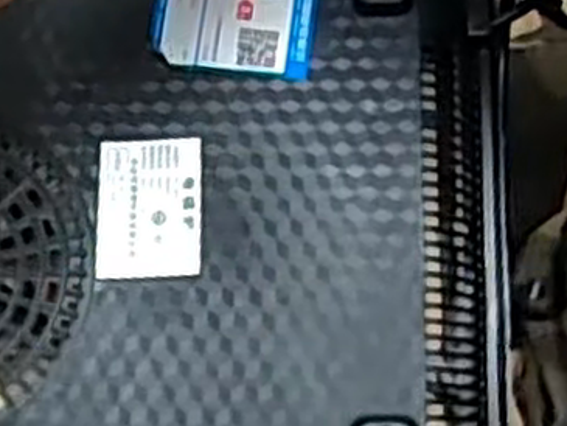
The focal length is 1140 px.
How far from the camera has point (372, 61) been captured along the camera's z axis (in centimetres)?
45.9

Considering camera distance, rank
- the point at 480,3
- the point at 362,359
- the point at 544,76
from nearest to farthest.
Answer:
the point at 362,359 → the point at 480,3 → the point at 544,76

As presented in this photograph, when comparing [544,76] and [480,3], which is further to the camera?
[544,76]

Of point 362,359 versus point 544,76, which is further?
point 544,76

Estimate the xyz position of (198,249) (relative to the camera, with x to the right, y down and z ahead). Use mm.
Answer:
(-33, 14, 451)

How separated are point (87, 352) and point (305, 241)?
3.63 inches

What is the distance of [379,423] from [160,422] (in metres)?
0.082

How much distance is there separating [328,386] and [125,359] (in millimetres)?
78

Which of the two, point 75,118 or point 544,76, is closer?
point 75,118

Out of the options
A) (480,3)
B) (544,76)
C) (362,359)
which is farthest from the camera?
(544,76)

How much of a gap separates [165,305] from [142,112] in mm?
79

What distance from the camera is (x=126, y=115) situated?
18.36 inches

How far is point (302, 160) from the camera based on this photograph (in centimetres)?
45.3

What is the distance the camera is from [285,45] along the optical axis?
464mm

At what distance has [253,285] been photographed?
446 mm

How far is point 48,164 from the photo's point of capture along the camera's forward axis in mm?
467

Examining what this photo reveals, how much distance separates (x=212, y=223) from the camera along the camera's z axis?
45.3 cm

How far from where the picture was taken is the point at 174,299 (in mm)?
447

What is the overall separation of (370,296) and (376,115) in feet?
0.235

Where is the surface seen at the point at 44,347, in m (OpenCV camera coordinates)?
(-0.091, 0.051, 0.454)

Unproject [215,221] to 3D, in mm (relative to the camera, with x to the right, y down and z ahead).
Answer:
(-26, 3, 453)

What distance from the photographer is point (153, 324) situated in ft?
1.463

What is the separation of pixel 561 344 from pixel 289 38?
292 mm
